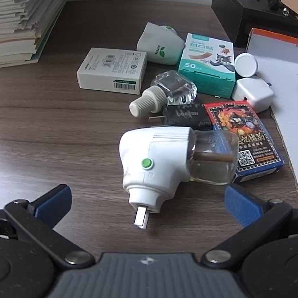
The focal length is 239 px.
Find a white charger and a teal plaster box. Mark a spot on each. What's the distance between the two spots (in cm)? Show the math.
White charger: at (254, 95), depth ≈ 25.1 cm
Teal plaster box: at (206, 63), depth ≈ 27.7 cm
Difference in the image plane ≈ 6.5 cm
Depth difference = 27.7 − 25.1 = 2.6 cm
Total distance = √(difference in the image plane² + depth difference²) = √(6.5² + 2.6²) = 7.0 cm
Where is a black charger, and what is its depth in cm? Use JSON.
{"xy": [187, 115], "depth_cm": 23.2}
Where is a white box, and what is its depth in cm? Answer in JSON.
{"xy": [110, 68], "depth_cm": 26.9}
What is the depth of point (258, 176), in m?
0.21
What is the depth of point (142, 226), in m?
0.17
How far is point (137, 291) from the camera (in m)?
0.05
